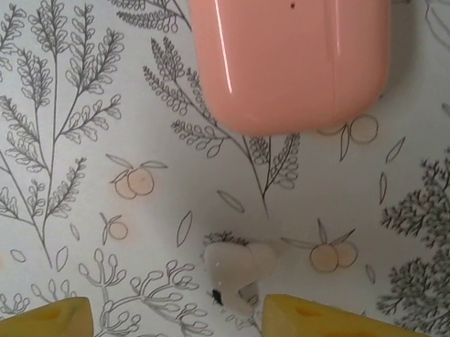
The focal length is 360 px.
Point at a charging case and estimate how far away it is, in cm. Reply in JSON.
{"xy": [293, 31], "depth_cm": 7.8}
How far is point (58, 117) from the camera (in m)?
0.11
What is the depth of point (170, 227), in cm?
12.1
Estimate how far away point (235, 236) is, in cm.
11.9
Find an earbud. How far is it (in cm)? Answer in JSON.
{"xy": [238, 266], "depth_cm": 12.1}
